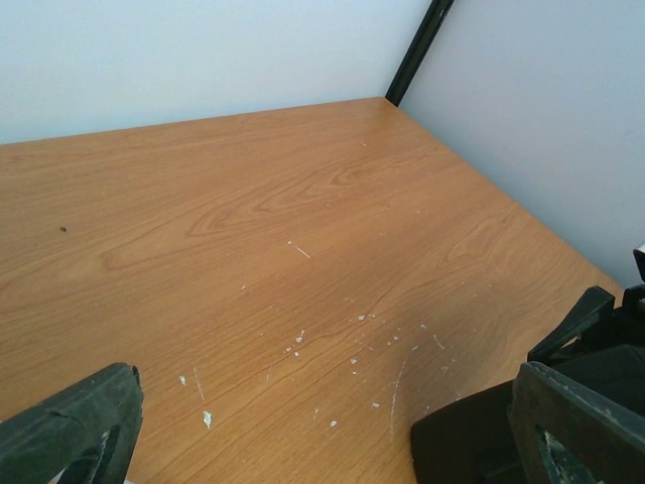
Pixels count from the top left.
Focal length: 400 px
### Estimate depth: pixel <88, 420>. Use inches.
Estimated at 2.9 in.

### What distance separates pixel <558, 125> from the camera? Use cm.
The depth is 70.9 cm.

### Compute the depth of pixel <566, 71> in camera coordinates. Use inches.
Looks like 26.6 in.

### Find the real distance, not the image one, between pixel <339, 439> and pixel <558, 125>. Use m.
Looks like 0.677 m.

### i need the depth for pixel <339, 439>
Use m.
That's 0.341 m.

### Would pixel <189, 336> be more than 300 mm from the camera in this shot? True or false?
true

